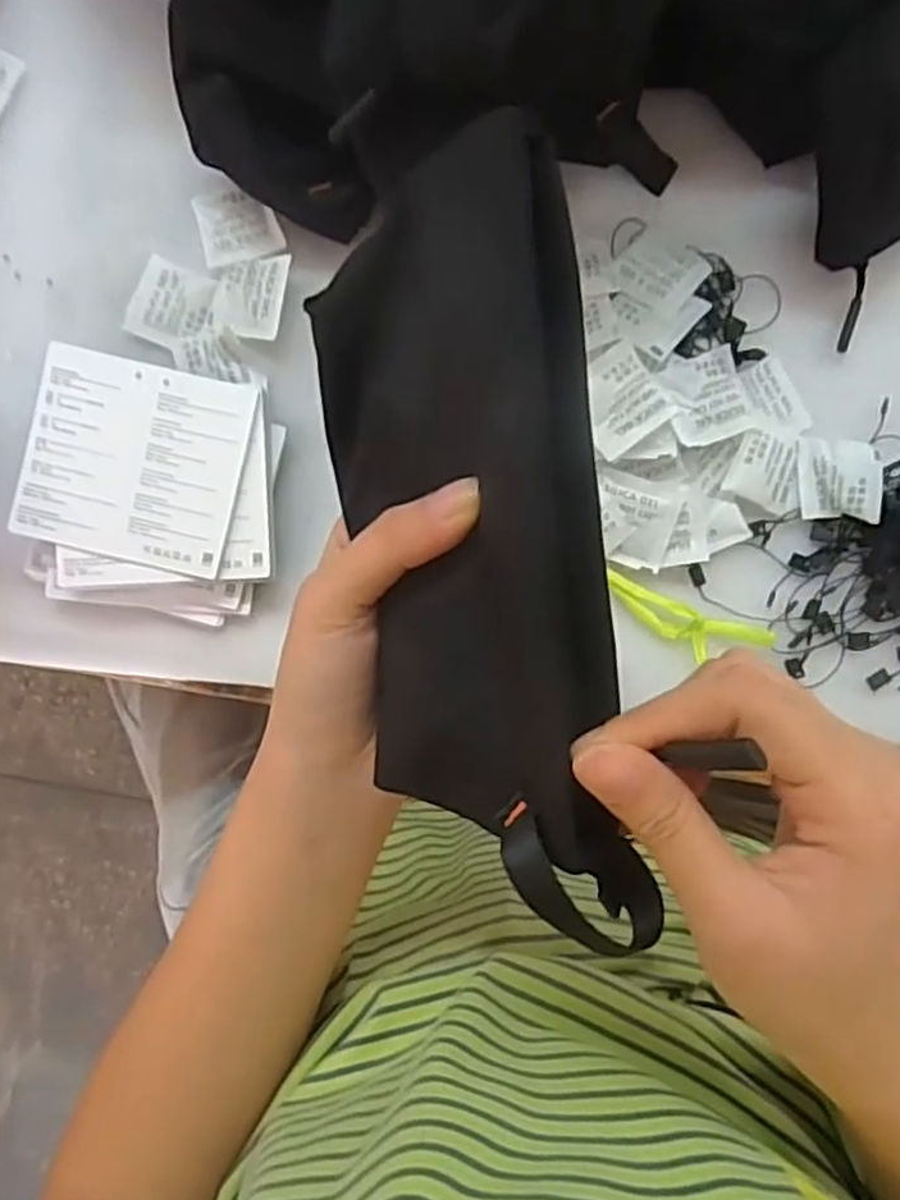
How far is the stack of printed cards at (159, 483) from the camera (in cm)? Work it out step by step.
Edges: (21, 462), (272, 515)
True size ≈ 12.2 cm
Size in the image = √((272 - 21)² + (515 - 462)²) = 257 px
Focal length ≈ 830 px
Distance = focal length × true size / size in the image = 830 × 12.2 / 257 = 39.4 cm
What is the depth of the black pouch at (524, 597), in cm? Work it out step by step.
Edges: (487, 113), (599, 954)
True size ≈ 23.7 cm
Size in the image = √((599 - 487)² + (954 - 113)²) = 848 px
Distance = focal length × true size / size in the image = 830 × 23.7 / 848 = 23.2 cm
